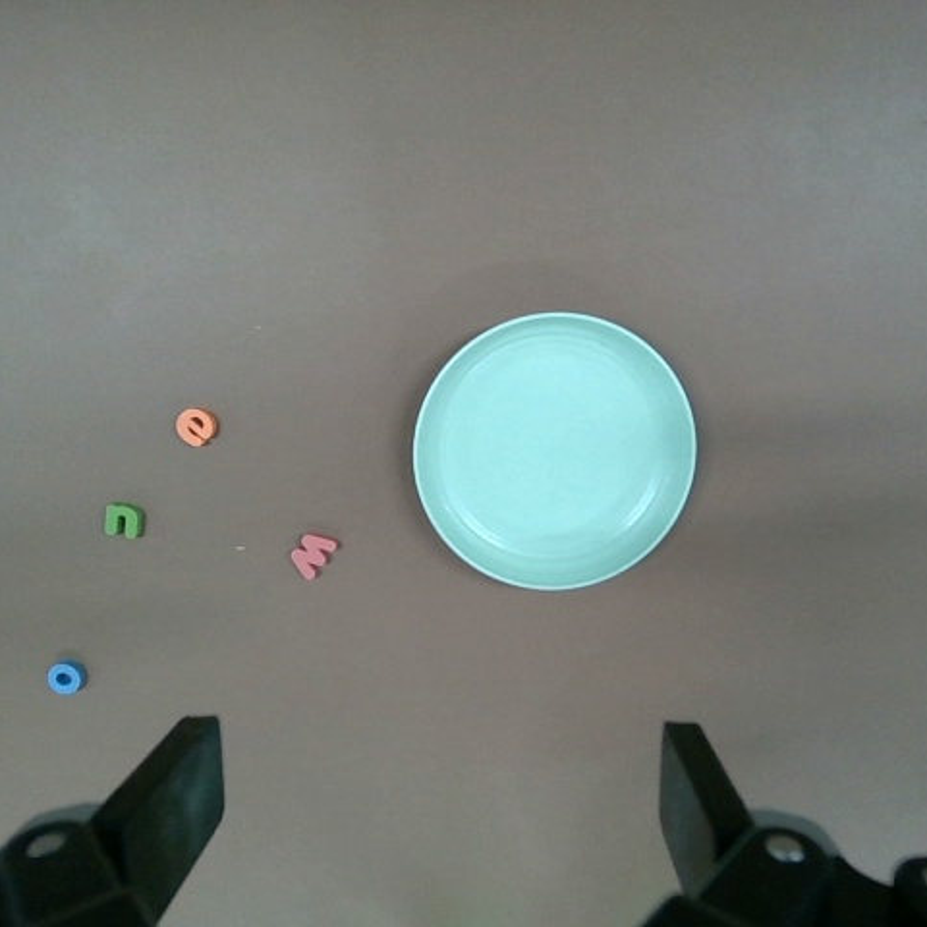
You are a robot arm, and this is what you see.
[request] Robot, how far forward along the tool axis is the blue plate located at column 555, row 429 from your fingertips?
[reply] 38.3 cm
[request] Up or down, going by the wrist camera, to point the end effector at the blue plate located at column 555, row 429?
[reply] up
[request] How far do I shift left or right to line up with the blue plate located at column 555, row 429?
[reply] right by 5.6 cm
